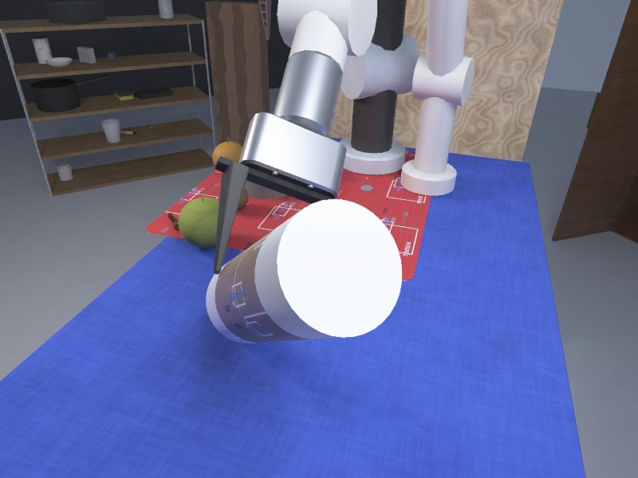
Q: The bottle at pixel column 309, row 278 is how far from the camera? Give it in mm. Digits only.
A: 246
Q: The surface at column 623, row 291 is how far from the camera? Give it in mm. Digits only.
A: 1825
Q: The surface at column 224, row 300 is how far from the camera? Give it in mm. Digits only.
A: 345
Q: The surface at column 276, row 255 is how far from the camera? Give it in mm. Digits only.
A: 243
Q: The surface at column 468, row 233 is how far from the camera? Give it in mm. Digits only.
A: 708
